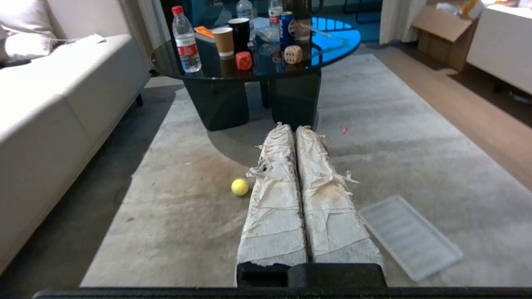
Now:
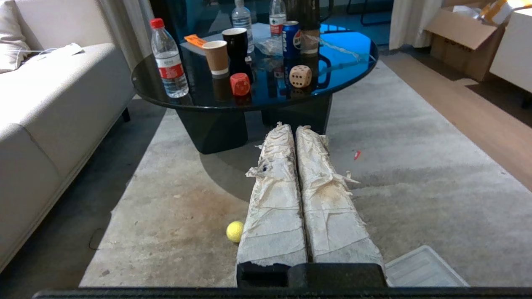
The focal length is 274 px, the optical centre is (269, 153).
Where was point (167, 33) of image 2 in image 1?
[185, 18]
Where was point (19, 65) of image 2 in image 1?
[50, 51]
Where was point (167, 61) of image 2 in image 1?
[184, 41]
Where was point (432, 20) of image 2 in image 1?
[418, 17]
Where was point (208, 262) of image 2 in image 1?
[216, 210]
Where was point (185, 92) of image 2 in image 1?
[198, 68]
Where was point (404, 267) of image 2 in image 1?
[377, 211]
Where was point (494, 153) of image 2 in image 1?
[464, 128]
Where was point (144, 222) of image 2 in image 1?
[161, 183]
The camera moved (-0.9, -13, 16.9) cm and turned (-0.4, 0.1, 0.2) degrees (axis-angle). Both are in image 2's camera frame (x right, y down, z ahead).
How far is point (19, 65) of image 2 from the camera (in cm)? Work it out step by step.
In image 1: (50, 51)
Lens distortion: small
Corrected for the turn = (50, 51) rotated by (0.4, -0.1, -0.2) degrees = (48, 49)
Shift in x = 48 - 19 = 29 px
Pixels from centre = 48 - 269 = -221 px
Depth = (focal length · move right - pixels from centre · move ahead) / shift = (274 · (-0.9) - (-221) · 16.9) / 29 = (-246.6 - (-3734.9)) / 29 = 3488.3 / 29 = 120.3 cm
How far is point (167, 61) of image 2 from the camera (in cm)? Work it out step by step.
In image 1: (184, 41)
Lens distortion: small
Corrected for the turn = (184, 41) rotated by (0.4, -0.1, -0.2) degrees = (183, 39)
Shift in y = 39 - 61 = -22 px
Pixels from centre = 39 - 153 = -114 px
Depth = (focal length · move down - pixels from centre · move ahead) / shift = (274 · (-13) - (-114) · 16.9) / (-22) = (-3562 - (-1926.6)) / (-22) = -1635.4 / (-22) = 74.3 cm
